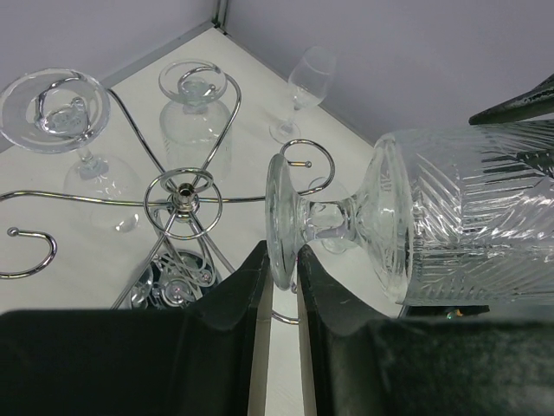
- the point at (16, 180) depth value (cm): 52.7
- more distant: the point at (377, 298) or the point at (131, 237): point at (377, 298)
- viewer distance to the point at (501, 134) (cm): 11.8
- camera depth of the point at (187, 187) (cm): 23.9
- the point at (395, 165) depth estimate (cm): 11.3
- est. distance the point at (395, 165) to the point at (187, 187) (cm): 16.3
